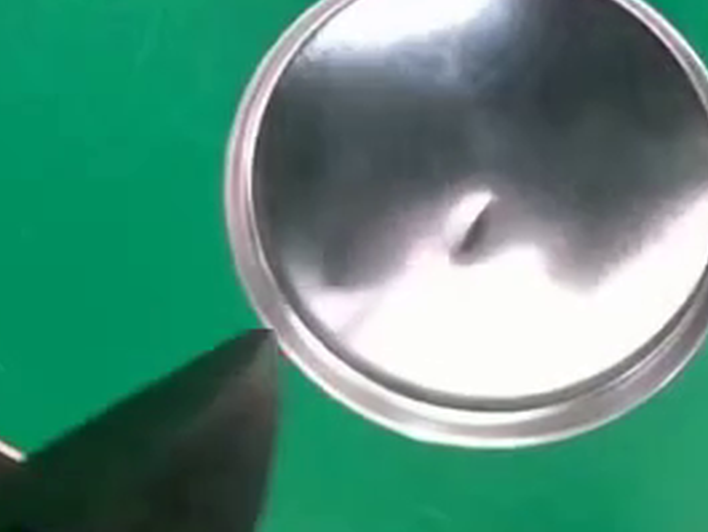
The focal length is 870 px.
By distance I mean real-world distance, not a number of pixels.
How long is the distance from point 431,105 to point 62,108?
0.17 meters

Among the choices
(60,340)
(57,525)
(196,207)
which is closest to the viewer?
(57,525)

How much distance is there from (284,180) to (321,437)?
172 millimetres

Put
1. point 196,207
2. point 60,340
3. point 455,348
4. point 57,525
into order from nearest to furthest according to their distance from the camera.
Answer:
point 57,525, point 455,348, point 196,207, point 60,340

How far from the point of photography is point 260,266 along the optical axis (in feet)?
0.40

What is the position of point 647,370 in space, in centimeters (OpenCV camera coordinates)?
(4.2, 1.5, 12.1)

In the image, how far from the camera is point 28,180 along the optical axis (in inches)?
10.62

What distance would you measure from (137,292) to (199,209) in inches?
1.41

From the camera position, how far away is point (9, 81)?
10.24 inches

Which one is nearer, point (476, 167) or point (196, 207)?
point (476, 167)

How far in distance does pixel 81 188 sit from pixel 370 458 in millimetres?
119

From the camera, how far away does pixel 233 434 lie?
0.09 meters

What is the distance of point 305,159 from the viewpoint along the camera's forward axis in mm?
118

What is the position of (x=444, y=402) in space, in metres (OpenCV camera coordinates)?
(0.014, 0.020, 0.128)

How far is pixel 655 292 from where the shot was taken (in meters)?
0.12

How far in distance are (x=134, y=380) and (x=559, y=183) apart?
20.0 centimetres

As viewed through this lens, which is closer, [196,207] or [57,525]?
[57,525]

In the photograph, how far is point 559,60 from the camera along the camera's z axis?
4.29 inches

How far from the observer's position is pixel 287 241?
12.2 centimetres

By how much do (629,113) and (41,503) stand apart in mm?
81

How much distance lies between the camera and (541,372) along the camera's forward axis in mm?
125

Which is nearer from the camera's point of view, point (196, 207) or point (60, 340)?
point (196, 207)

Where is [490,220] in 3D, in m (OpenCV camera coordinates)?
(0.019, -0.006, 0.120)
